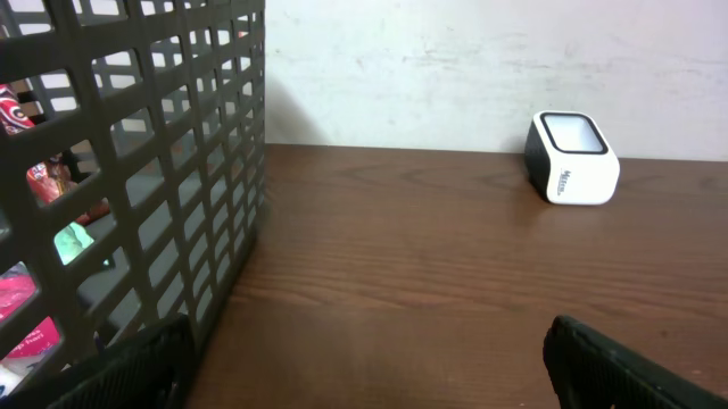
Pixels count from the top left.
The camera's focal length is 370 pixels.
[request] I need to know: is the point at [432, 341] over 0.21 m from the camera? True or false?
[reply] true
[request] between the point at [115, 48] and the point at [556, 236] which is further from camera
[reply] Farther: the point at [556, 236]
[request] Tell me the distance between the camera and the point at [570, 19]. No need to be exact.
[reply] The depth is 0.50 m.
[request] between the point at [283, 323] and the point at [412, 197] which is further from camera
[reply] The point at [412, 197] is further away.
[request] Say the depth of the point at [584, 236]. No need to be exact.
[reply] 0.41 m.
[request] Measure the straight-line distance from the point at [584, 236] to the point at [432, 341]. No need to be exact.
[reply] 0.24 m
